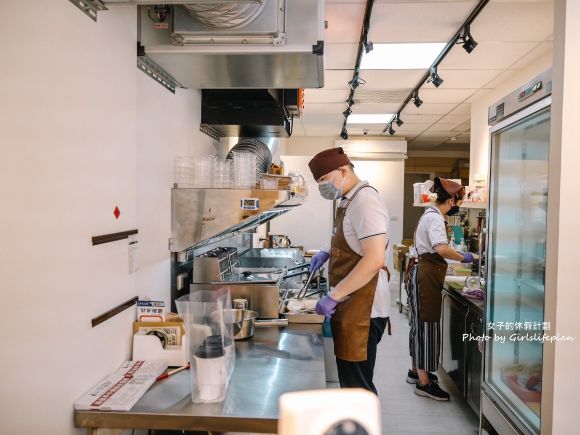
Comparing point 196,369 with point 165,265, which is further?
point 165,265

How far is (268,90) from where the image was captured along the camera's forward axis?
2.59m

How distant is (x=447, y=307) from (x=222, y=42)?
2825 millimetres

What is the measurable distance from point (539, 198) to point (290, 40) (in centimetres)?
144

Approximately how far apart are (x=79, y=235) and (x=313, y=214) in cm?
517

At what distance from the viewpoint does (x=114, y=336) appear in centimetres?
150

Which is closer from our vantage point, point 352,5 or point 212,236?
point 212,236

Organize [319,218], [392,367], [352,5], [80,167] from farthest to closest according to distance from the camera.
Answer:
1. [319,218]
2. [392,367]
3. [352,5]
4. [80,167]

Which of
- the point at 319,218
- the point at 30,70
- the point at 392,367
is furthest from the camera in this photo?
the point at 319,218

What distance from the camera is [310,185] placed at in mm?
6599

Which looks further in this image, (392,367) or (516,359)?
(392,367)

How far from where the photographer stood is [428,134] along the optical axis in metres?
7.29

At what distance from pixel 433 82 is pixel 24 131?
11.6ft

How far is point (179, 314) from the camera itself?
4.98 feet

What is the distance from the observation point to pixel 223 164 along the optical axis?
2247 millimetres

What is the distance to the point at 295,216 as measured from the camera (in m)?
6.30

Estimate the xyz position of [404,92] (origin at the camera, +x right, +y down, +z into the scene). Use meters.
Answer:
(1.36, -1.48, 4.55)

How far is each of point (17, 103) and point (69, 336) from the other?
696 millimetres

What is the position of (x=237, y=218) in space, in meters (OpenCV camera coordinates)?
(-0.29, 0.00, 2.14)

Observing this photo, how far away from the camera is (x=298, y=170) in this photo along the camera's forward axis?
6600mm

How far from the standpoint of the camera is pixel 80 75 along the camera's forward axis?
1256 millimetres

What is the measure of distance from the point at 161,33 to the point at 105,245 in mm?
922

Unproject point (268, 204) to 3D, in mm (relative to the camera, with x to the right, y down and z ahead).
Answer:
(-117, -73, 2105)
